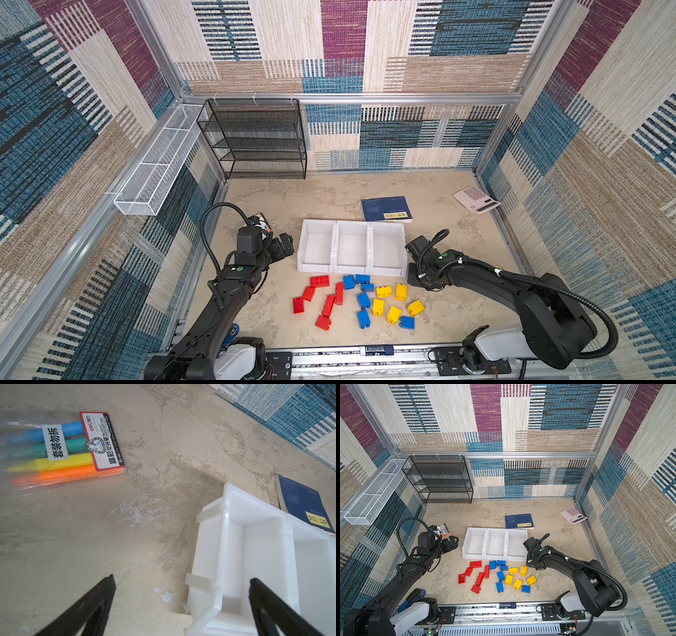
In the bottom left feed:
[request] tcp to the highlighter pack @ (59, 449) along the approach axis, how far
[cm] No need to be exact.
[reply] It's 13 cm.
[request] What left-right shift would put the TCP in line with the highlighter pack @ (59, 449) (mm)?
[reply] Something like 155 mm left.
